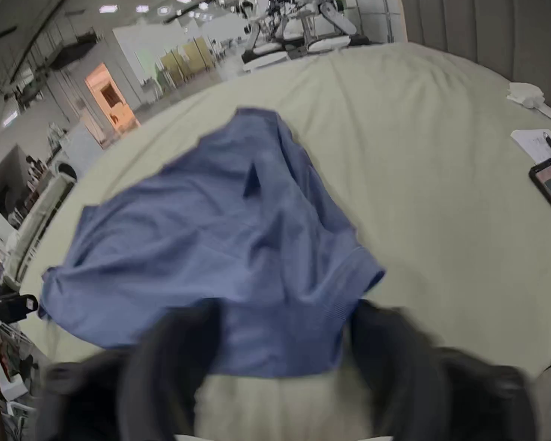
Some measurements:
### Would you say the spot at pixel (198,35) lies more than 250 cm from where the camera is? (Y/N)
Y

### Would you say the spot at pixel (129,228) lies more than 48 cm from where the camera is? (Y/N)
N

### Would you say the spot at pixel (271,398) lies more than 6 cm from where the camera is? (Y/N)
Y

